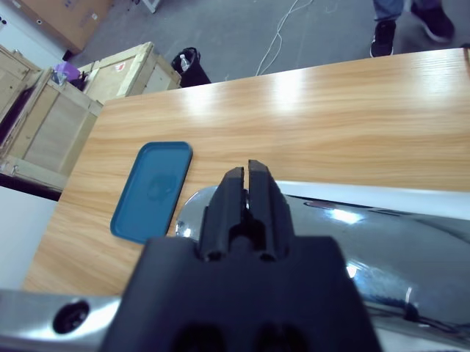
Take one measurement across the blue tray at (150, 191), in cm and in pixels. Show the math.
True size ≈ 23.5 cm
Edge pixels: (133, 241), (168, 142)
Size in the image = √((168 - 133)² + (241 - 142)²) = 105 px
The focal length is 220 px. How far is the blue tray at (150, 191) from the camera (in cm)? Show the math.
Depth = focal length × true size / size in the image = 220 × 23.5 / 105 = 49.2 cm
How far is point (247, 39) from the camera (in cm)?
172.5
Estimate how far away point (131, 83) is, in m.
1.029
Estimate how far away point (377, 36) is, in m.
1.155
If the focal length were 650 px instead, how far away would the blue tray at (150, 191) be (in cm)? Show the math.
Depth = focal length × true size / size in the image = 650 × 23.5 / 105 = 145.5 cm
